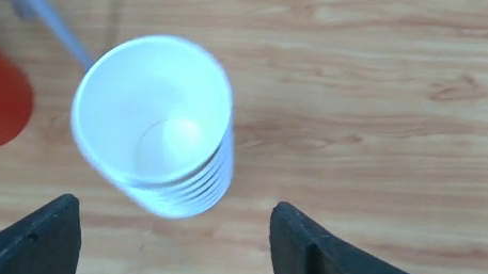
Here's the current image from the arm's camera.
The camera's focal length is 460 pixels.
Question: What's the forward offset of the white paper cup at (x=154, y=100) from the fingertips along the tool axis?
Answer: Approx. 15.6 cm.

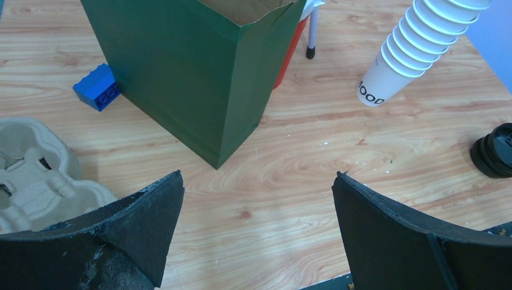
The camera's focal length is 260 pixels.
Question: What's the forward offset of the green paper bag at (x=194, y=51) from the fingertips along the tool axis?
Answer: Approx. 12.2 cm.

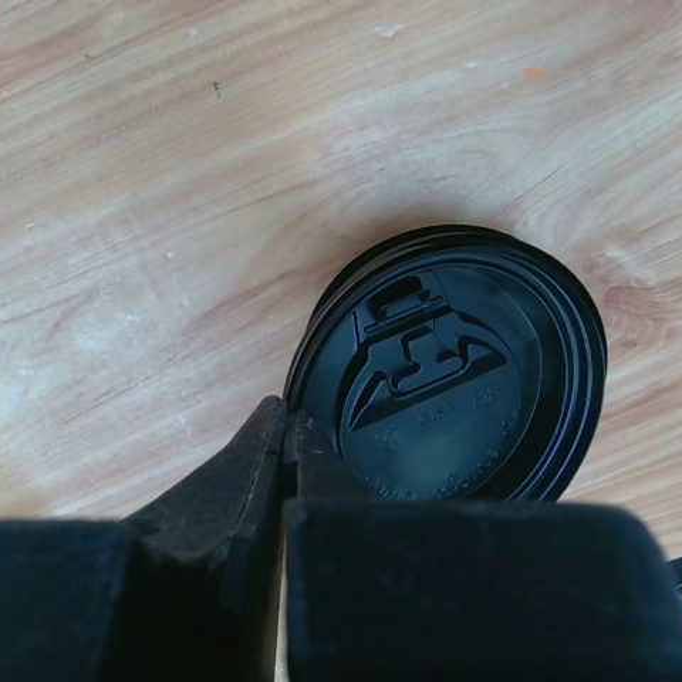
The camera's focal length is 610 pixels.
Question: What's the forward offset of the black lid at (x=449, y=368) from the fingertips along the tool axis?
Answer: Approx. 2.1 cm.

